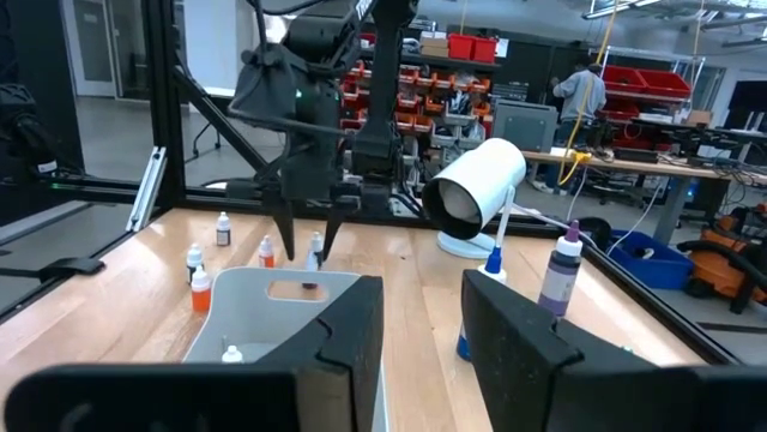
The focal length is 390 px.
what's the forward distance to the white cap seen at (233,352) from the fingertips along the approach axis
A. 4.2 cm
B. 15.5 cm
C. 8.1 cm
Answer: B.
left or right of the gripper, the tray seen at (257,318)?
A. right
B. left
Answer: B.
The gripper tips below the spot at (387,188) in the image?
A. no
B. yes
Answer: B.
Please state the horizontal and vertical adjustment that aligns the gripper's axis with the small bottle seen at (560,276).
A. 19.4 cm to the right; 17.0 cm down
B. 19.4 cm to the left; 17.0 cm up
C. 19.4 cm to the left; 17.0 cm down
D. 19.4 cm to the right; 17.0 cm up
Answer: A.
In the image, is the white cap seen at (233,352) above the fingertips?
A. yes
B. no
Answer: B.
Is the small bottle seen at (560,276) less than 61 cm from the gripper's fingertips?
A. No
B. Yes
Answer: B.
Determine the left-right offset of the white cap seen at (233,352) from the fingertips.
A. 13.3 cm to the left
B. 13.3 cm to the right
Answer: A.
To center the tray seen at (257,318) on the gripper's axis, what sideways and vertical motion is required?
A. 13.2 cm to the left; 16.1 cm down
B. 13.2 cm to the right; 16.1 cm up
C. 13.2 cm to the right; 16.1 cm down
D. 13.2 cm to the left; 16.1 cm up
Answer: A.
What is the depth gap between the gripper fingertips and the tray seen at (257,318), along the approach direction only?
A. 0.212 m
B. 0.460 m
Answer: A.
